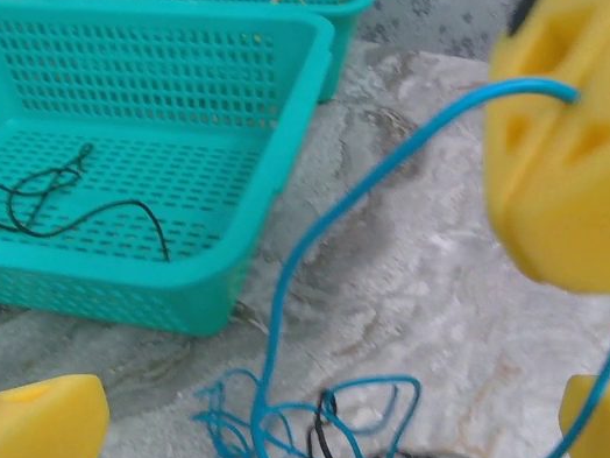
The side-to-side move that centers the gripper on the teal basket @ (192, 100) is 12 centimetres left.
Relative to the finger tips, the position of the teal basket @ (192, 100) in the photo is higher.
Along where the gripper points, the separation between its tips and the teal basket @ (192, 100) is 34 centimetres.
